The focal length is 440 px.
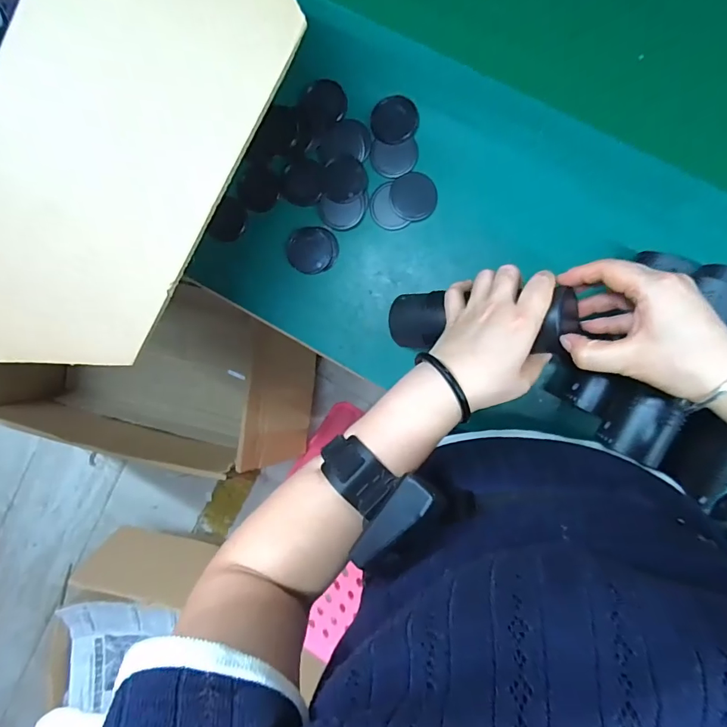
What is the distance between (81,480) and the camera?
4.610ft

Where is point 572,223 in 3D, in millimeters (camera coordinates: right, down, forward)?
(222, -149, 466)

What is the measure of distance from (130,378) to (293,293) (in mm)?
885

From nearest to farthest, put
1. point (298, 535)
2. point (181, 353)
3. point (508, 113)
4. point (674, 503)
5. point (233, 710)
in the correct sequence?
point (233, 710) < point (298, 535) < point (674, 503) < point (508, 113) < point (181, 353)

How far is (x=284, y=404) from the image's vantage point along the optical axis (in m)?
0.98

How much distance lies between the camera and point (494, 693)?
0.443 feet

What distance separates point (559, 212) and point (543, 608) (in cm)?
42.6

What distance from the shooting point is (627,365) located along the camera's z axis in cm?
29.7

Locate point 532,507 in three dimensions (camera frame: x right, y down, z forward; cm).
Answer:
(11.3, 9.6, 29.4)

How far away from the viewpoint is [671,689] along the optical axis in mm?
135

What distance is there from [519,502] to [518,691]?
184mm

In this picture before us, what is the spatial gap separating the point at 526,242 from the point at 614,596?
0.40 meters

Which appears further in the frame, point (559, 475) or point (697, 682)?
point (559, 475)

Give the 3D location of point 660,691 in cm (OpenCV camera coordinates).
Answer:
(9.1, 10.0, 13.4)

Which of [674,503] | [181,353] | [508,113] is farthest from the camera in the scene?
[181,353]

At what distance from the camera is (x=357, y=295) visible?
19.80 inches

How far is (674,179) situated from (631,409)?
23.4 centimetres

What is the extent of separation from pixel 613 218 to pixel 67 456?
5.182 feet

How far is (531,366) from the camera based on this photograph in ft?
1.12

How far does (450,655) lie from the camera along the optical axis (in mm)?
152

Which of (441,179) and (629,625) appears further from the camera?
(441,179)

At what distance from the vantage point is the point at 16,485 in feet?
4.70

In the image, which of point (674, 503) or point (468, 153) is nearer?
point (674, 503)
